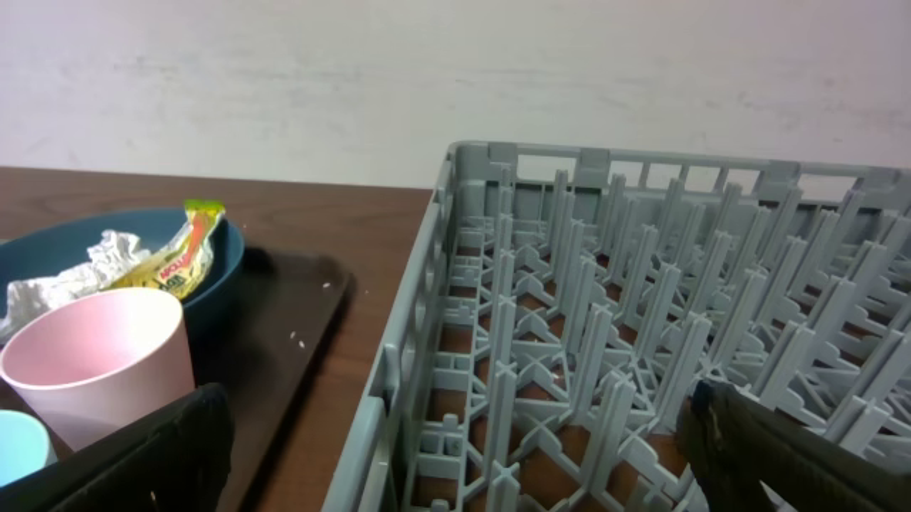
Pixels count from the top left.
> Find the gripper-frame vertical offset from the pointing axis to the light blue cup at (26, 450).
2.9in down
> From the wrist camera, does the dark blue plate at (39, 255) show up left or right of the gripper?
left
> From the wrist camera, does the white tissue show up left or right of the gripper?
left
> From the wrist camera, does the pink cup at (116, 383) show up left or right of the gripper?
left
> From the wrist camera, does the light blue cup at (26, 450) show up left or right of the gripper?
left
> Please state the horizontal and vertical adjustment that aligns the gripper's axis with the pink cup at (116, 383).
6.1in left, then 2.7in down
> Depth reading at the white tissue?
12.9in
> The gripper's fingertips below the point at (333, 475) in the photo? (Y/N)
N
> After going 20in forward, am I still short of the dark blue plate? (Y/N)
N
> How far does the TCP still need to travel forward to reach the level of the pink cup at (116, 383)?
3.7in
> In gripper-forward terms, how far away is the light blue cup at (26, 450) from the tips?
2.3in
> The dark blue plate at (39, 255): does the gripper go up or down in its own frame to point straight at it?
down
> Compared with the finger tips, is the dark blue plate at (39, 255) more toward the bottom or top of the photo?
top
